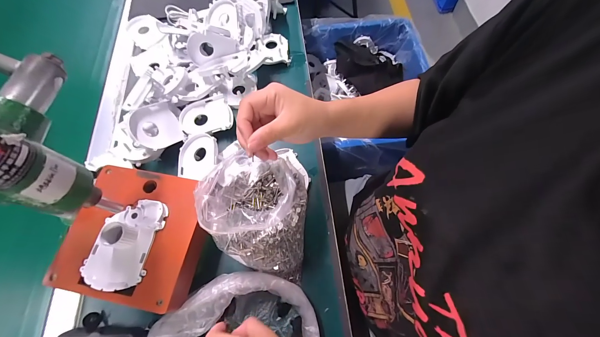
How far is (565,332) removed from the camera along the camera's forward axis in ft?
0.48

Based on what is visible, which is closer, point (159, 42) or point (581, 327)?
point (581, 327)

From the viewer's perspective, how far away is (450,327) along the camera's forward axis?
0.19 meters

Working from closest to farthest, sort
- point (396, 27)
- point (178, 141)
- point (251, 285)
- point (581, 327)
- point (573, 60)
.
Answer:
1. point (581, 327)
2. point (573, 60)
3. point (251, 285)
4. point (178, 141)
5. point (396, 27)

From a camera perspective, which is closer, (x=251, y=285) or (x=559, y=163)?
(x=559, y=163)

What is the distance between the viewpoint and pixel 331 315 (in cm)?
32.5

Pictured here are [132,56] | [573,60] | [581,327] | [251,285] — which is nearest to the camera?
[581,327]

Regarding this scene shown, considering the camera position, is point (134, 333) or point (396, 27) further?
point (396, 27)

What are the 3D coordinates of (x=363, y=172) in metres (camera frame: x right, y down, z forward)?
(0.170, 0.010, 0.681)

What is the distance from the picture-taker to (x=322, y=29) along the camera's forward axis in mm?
747

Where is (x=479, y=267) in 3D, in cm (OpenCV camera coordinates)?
(12.9, 7.1, 18.4)

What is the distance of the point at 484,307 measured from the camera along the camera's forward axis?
0.18 m

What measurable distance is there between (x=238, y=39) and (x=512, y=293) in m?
0.51

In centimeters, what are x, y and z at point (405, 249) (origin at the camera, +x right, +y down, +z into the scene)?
(10.5, 8.0, 25.2)

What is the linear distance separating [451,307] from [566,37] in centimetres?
20.2

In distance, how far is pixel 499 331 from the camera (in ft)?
0.55

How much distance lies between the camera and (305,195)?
11.99 inches

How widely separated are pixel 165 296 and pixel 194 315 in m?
0.04

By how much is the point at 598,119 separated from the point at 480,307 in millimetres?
138

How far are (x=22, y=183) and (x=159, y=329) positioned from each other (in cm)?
20.2

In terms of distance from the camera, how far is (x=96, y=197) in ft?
0.81

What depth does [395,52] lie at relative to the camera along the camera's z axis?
790 mm

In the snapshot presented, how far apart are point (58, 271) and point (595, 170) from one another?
1.593 feet
